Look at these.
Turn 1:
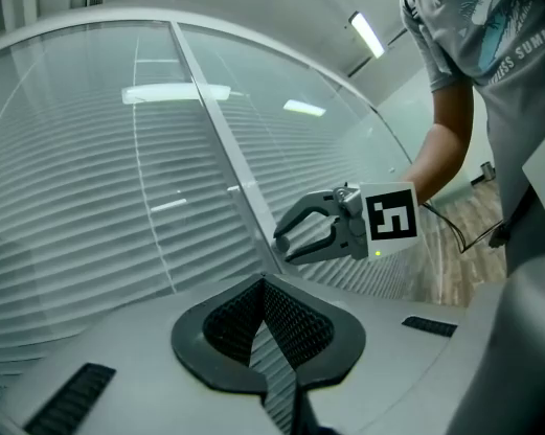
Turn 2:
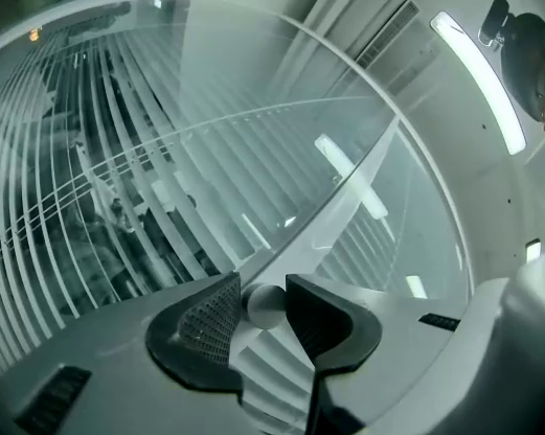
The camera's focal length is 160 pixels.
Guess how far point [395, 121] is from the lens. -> 64.2 cm
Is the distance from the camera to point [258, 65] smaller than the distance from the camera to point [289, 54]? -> Yep
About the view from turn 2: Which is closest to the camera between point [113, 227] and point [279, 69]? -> Point [113, 227]
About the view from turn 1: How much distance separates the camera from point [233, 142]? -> 34.1 cm
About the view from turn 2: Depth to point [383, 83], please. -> 123.2 cm
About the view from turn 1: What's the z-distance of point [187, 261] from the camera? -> 22.1 cm
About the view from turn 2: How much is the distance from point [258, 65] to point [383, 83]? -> 200.9 cm
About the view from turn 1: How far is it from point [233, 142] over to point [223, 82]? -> 29.8 cm
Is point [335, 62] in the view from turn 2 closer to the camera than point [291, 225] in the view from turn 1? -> Nope
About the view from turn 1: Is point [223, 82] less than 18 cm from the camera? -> Nope
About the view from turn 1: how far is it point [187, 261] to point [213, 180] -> 15.7 cm
